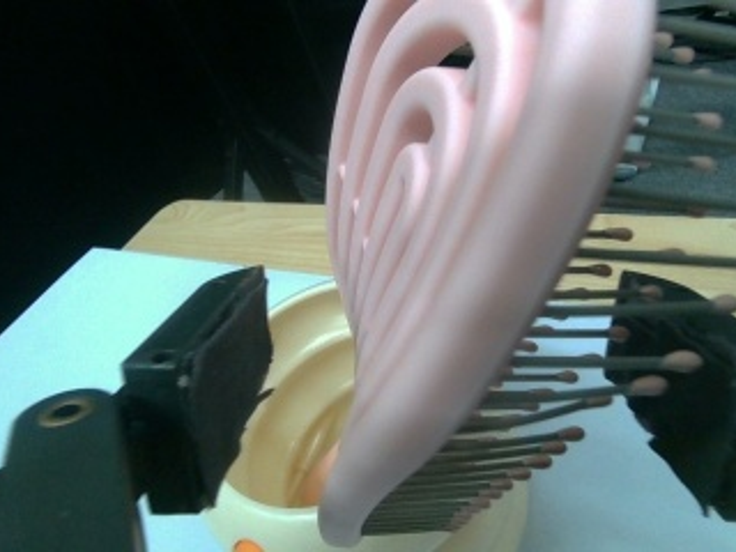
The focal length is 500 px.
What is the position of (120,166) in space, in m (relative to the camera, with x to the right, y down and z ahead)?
(-0.578, -0.256, 1.190)

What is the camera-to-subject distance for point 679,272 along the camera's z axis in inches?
10.87

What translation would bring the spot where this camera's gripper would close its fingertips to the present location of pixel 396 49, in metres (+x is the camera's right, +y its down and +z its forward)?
(-0.009, -0.040, -0.038)

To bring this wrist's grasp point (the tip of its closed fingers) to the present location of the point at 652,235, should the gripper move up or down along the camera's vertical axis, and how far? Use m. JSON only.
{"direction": "up", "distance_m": 0.031}

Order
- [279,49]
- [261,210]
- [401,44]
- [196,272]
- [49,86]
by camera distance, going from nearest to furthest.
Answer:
[401,44]
[196,272]
[261,210]
[49,86]
[279,49]

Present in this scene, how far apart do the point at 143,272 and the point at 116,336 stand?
2.75 inches

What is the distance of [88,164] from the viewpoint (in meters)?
1.124

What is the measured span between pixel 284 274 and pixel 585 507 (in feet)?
0.789

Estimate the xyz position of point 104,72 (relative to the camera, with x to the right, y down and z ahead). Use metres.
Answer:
(-0.588, -0.456, 1.135)

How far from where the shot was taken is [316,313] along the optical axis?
186mm

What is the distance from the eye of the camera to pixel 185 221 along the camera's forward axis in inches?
19.83

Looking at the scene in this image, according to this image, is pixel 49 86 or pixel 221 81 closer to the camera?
pixel 49 86

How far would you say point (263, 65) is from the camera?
123.5cm

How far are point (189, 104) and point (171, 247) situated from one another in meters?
1.007

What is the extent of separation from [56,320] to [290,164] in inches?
43.40

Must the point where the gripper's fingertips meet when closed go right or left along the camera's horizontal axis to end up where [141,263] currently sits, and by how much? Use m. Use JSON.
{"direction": "left", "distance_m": 0.207}

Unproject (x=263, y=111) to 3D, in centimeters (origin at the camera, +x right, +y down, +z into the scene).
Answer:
(-28.3, -44.7, 136.9)

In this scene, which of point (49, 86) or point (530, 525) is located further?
point (49, 86)

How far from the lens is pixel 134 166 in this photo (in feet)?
4.010

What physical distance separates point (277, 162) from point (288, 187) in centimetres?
8.6

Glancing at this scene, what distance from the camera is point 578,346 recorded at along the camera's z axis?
244 millimetres

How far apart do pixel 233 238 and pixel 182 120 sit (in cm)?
101.8

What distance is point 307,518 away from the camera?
4.85 inches

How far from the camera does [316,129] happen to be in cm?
133.5

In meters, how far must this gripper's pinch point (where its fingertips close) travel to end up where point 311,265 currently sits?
0.282

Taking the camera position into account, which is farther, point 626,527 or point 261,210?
point 261,210

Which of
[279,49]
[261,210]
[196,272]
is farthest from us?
[279,49]
